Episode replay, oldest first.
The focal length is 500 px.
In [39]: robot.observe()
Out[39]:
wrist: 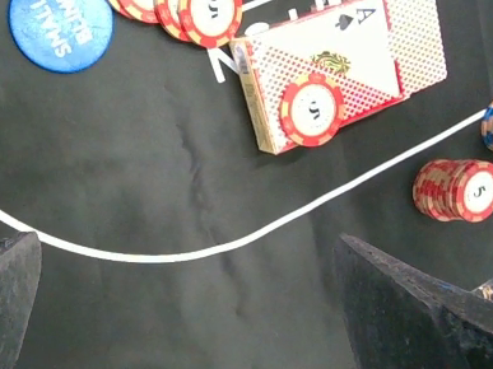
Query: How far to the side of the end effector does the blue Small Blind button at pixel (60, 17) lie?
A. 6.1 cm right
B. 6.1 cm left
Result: B.
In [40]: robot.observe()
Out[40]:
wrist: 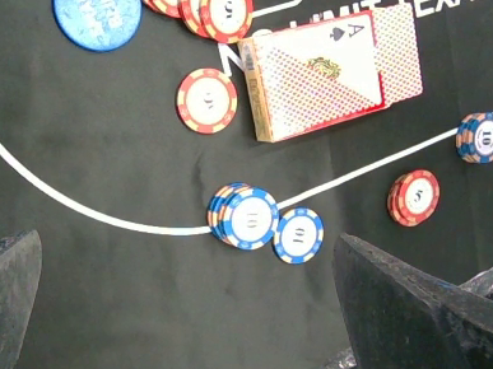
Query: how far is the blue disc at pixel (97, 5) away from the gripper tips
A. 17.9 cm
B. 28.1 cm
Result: A.
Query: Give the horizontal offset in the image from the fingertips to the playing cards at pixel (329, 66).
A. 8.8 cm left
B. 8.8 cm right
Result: B.
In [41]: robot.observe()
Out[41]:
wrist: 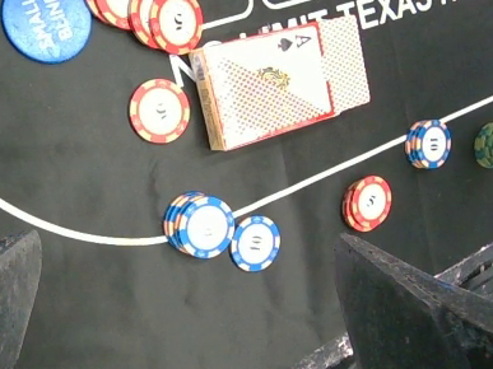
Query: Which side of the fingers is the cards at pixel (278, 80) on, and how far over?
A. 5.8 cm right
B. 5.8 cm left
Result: A.
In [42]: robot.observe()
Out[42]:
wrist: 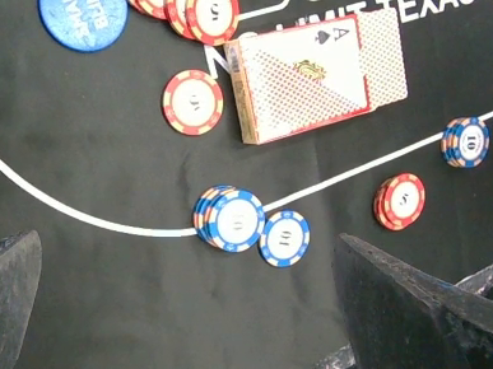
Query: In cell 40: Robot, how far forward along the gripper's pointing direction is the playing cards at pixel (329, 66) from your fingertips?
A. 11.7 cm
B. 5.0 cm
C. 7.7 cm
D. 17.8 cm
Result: D.
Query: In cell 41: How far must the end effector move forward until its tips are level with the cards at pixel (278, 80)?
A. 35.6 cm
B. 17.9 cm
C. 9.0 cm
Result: B.
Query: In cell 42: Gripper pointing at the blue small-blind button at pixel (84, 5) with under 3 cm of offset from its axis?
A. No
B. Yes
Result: A.
